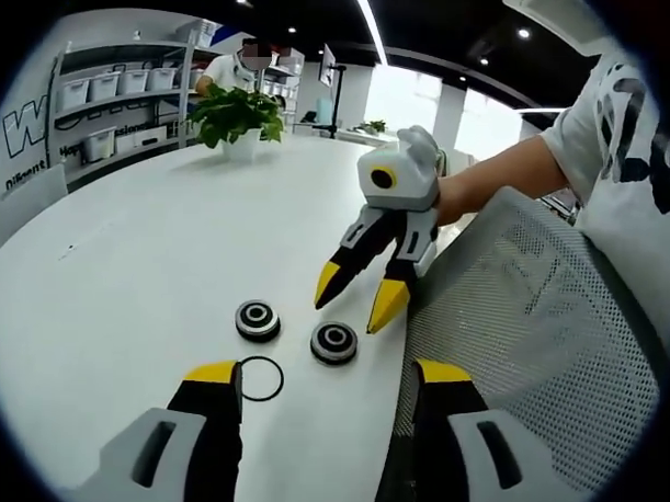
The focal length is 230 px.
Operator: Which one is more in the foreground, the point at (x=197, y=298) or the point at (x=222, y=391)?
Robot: point at (x=222, y=391)
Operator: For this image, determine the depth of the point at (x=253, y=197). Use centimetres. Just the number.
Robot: 48.5
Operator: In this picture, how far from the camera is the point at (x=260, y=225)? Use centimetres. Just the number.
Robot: 38.4
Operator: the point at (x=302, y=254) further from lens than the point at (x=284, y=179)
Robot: Nope.
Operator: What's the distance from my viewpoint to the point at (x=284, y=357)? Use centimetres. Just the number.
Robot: 19.1
